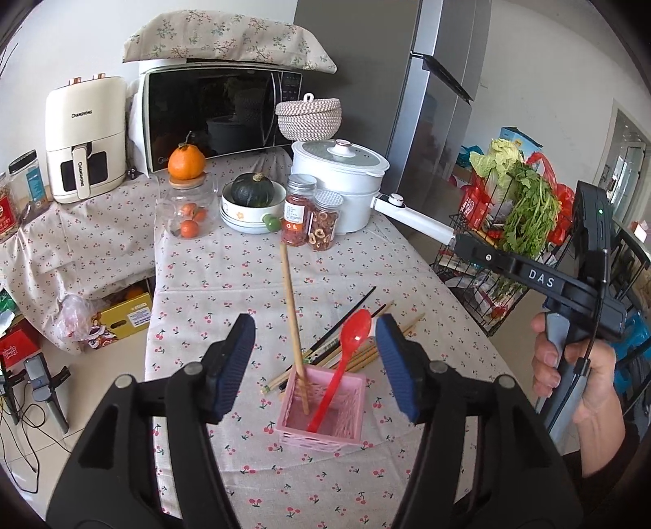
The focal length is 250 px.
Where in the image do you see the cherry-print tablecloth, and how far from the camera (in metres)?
(227, 284), 0.425 metres

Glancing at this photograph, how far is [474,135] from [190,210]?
2918mm

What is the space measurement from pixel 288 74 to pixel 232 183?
0.36m

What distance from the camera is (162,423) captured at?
21.9cm

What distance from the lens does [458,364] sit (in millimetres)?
349

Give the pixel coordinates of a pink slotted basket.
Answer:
(346, 411)

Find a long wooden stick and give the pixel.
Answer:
(290, 309)

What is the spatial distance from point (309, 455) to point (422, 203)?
1.12m

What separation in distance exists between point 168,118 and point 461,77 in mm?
1051

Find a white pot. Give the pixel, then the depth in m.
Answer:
[340,179], 0.493 m

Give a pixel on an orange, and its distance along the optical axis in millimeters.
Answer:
[189, 228], 488 millimeters

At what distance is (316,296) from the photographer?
0.44 m

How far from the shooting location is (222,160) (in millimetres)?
644

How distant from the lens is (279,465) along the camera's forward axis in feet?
0.70

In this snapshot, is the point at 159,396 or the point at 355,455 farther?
the point at 355,455

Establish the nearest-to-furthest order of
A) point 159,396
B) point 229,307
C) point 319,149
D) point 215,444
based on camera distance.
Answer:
1. point 159,396
2. point 215,444
3. point 229,307
4. point 319,149

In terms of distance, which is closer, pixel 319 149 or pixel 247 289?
pixel 247 289

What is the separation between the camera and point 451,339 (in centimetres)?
39.6

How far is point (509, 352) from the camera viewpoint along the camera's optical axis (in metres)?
0.70

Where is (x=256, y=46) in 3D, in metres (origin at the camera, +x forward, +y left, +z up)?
(0.440, 0.142, 0.515)

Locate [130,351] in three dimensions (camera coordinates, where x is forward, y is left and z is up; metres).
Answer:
(0.545, 0.535, -0.279)

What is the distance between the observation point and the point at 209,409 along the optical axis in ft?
0.21

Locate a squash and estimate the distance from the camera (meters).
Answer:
[252, 204], 0.519 meters
